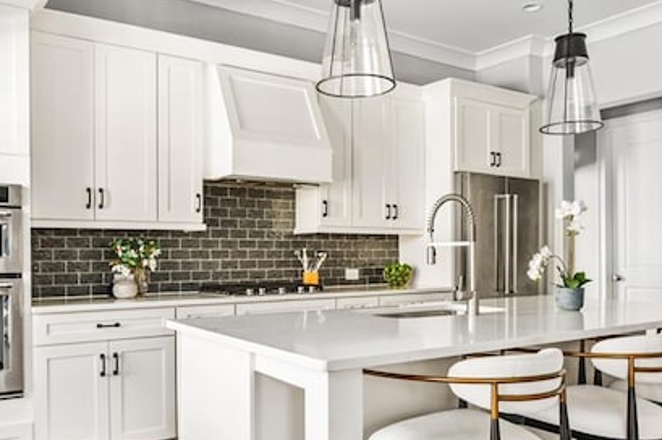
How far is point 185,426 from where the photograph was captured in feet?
7.92

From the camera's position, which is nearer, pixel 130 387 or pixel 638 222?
pixel 130 387

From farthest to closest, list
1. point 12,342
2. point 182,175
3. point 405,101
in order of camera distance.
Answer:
point 405,101
point 182,175
point 12,342

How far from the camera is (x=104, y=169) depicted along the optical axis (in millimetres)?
3733

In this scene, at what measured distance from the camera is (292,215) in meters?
4.86

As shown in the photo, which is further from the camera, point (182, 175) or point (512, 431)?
point (182, 175)

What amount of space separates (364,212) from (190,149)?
144 centimetres

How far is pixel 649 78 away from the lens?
4991 mm

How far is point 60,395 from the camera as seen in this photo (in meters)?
3.22

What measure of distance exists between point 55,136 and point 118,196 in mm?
472

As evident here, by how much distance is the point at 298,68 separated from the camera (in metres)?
4.48

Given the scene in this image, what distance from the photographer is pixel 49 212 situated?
139 inches

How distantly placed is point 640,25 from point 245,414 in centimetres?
450

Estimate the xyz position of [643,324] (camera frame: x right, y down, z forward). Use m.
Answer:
(1.20, 0.40, 2.47)

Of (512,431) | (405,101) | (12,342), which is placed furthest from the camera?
(405,101)

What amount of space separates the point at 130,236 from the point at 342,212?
4.96 feet

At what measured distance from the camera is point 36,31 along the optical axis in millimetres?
3530

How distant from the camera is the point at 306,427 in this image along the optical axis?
5.80ft

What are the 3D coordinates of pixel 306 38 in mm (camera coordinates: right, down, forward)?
(-188, -1381, 4993)

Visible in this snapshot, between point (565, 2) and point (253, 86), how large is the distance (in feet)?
7.71

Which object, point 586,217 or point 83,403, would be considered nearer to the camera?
point 83,403

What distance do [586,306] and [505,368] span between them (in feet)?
5.30

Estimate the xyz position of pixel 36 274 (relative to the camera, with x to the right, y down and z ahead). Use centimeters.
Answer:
(-175, 32, 378)
